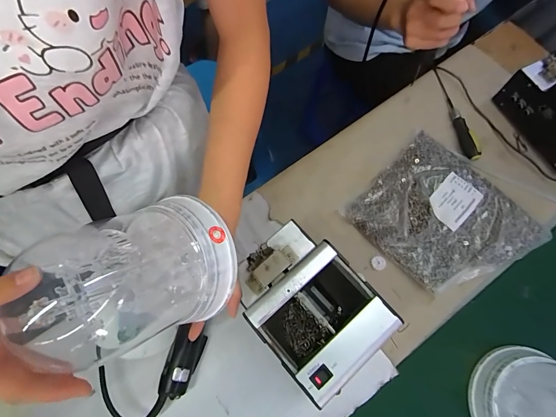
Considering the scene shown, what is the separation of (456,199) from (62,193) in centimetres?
50.5

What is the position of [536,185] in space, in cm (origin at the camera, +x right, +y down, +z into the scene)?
(41.6, -3.6, 51.8)

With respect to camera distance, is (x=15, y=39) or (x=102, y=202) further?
(x=102, y=202)

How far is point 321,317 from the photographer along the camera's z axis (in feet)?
1.170

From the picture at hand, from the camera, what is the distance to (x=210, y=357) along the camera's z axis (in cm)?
46.6

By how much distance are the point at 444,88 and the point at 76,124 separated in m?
0.590

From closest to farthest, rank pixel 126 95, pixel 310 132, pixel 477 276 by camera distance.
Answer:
1. pixel 126 95
2. pixel 477 276
3. pixel 310 132

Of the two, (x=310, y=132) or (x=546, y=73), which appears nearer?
(x=546, y=73)

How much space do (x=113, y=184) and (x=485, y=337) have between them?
56.3 centimetres

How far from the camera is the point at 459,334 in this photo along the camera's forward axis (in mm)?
522

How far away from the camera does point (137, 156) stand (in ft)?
1.151

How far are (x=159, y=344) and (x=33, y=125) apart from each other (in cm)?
33.0

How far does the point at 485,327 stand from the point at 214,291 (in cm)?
42.6

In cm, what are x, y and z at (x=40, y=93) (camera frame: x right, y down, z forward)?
(-16.6, -8.0, 22.6)

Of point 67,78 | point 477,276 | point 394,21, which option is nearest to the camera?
point 67,78

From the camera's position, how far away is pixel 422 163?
1.682 feet

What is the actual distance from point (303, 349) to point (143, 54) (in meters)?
0.356

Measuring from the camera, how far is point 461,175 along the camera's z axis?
49.2cm

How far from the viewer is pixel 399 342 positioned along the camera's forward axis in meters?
0.457

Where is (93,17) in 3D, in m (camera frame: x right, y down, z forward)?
(-0.111, -0.114, 0.194)

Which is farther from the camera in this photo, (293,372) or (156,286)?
(156,286)

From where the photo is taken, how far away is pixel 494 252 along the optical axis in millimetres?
459

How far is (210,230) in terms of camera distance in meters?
0.350
